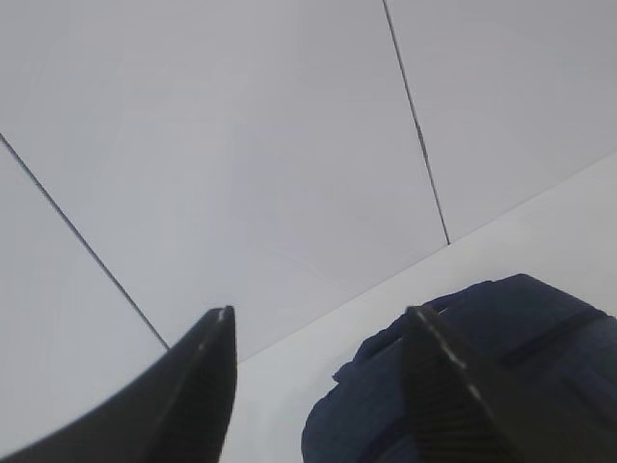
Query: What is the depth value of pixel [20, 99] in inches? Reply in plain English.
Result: Pixel [20, 99] lies at roughly 15.1 inches from the camera.
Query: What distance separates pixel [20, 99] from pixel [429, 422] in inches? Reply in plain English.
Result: The estimated distance from pixel [429, 422] to pixel [20, 99] is 16.1 inches.
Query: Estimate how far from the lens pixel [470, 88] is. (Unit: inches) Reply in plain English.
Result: The depth of pixel [470, 88] is 19.5 inches.
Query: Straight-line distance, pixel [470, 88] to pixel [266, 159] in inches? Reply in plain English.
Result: Pixel [470, 88] and pixel [266, 159] are 8.9 inches apart.
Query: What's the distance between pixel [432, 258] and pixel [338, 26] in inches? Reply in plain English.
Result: Straight-line distance, pixel [432, 258] to pixel [338, 26]: 11.8 inches.
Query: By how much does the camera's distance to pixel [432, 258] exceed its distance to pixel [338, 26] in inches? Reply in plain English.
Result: Along the viewing axis, pixel [432, 258] lies beyond pixel [338, 26] by 6.3 inches.
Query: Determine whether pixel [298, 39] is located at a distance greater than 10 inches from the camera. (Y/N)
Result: Y
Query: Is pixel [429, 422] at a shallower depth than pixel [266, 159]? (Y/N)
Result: Y
